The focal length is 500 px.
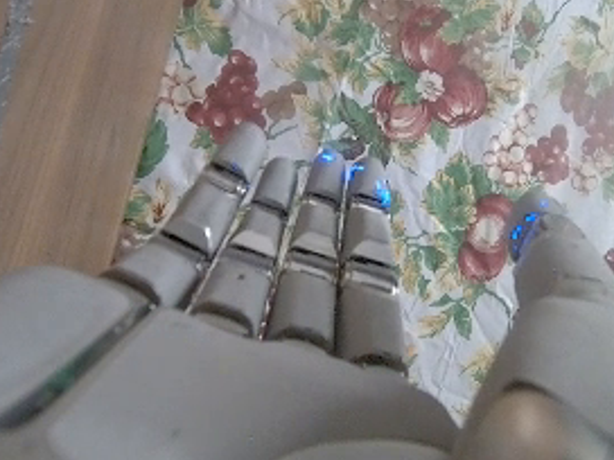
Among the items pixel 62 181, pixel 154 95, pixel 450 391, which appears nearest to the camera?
pixel 62 181

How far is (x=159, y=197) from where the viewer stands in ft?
1.806

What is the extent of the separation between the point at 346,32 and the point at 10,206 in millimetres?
352

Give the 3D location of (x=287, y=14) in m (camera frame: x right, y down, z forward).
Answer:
(-0.017, -0.209, 0.532)

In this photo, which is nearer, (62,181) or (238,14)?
(62,181)

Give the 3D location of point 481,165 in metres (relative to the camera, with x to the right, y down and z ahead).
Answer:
(0.200, -0.068, 0.549)

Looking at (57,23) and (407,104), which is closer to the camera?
(57,23)

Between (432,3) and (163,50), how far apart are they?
28.1 cm

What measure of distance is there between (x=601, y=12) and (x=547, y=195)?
199mm

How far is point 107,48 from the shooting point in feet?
1.269

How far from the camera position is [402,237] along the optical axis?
56.0cm

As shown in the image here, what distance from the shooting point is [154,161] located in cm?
54.6

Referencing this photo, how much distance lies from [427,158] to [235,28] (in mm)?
240

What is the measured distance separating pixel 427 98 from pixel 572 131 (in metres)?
0.174

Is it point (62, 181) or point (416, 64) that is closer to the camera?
point (62, 181)

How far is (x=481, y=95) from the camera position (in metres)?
0.541

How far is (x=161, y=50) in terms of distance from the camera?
0.501 m

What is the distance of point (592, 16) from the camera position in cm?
52.8

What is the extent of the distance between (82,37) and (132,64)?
0.095 m

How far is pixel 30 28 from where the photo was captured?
29.2cm

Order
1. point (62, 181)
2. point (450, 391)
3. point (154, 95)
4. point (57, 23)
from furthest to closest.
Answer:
point (450, 391)
point (154, 95)
point (62, 181)
point (57, 23)

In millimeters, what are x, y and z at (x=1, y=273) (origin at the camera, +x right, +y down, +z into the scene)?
(-183, 24, 337)

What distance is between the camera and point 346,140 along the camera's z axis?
547 millimetres
